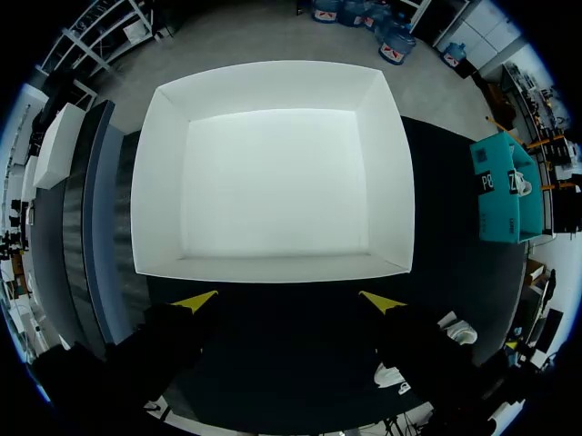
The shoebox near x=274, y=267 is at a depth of 0.27m.
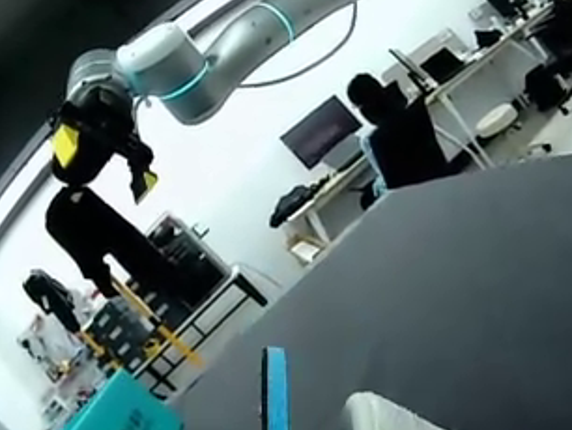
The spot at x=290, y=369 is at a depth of 0.49m.
